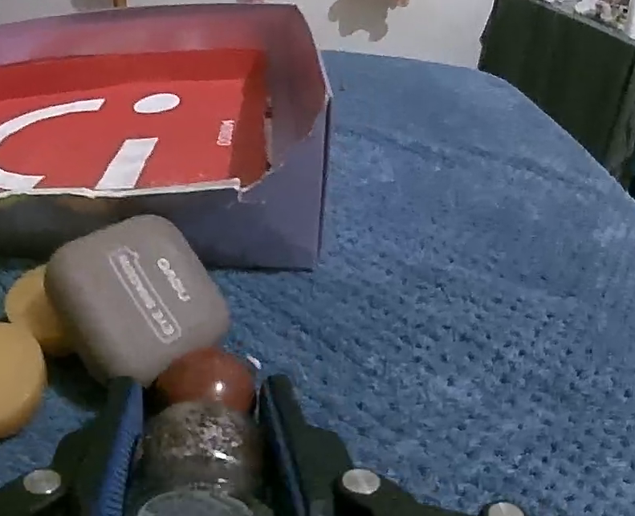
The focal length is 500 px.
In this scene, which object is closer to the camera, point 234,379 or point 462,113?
point 234,379

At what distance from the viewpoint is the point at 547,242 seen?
0.740 ft

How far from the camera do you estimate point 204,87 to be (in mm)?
337

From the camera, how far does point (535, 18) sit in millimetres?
1207

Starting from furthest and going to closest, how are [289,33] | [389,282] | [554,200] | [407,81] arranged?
[407,81] > [289,33] > [554,200] > [389,282]

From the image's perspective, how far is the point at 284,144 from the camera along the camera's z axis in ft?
0.885

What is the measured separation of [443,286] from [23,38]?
0.352 metres

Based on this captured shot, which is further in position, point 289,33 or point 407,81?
point 407,81

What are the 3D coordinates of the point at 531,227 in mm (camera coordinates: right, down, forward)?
(110, -15, 235)

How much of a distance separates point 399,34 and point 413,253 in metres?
1.437

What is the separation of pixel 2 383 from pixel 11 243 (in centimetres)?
7.6

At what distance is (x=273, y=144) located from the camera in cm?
27.0

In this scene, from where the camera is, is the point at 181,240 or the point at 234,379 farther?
the point at 181,240

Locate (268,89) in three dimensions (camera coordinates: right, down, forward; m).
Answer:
(-0.031, -0.120, 0.336)

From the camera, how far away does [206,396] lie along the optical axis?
0.352 ft

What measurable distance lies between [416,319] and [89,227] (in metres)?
0.121

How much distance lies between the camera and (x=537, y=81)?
1253mm

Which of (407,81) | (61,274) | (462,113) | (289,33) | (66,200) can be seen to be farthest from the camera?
(407,81)

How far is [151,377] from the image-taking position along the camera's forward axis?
0.388ft

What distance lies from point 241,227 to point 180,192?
2.6cm

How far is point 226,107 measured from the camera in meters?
0.311

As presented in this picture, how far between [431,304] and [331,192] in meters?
0.085

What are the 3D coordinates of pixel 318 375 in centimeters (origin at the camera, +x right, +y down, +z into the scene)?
(0.1, 3.6, 14.9)
